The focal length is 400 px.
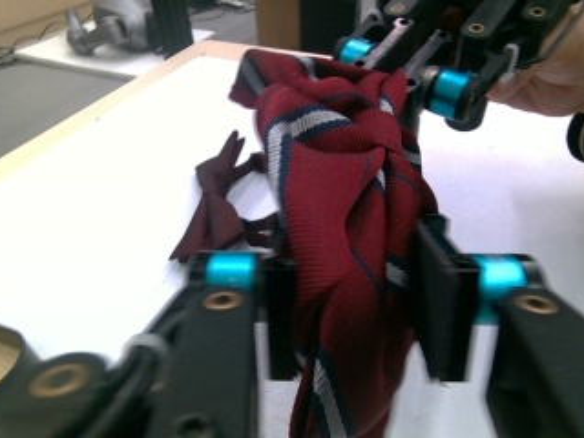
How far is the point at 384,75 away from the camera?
13.4 cm

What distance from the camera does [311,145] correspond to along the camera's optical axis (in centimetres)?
9.2

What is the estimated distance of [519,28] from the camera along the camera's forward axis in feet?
0.458

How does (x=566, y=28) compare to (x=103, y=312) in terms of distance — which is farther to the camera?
(x=103, y=312)

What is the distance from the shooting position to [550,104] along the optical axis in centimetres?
22.2

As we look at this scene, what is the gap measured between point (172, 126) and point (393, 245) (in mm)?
379

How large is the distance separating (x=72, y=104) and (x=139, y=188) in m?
1.825

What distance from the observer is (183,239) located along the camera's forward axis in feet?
0.913

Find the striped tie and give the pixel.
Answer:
[344, 183]

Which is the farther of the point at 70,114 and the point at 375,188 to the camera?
the point at 70,114

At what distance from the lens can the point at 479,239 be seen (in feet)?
0.959

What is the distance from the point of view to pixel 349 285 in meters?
0.083

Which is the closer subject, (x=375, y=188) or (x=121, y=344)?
(x=375, y=188)

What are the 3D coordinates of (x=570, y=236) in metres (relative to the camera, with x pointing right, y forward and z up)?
(0.216, 0.293, -0.013)

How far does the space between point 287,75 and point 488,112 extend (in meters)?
0.399

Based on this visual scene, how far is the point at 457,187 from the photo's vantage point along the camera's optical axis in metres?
0.339

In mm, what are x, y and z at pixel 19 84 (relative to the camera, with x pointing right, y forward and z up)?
(-1355, 2044, 669)
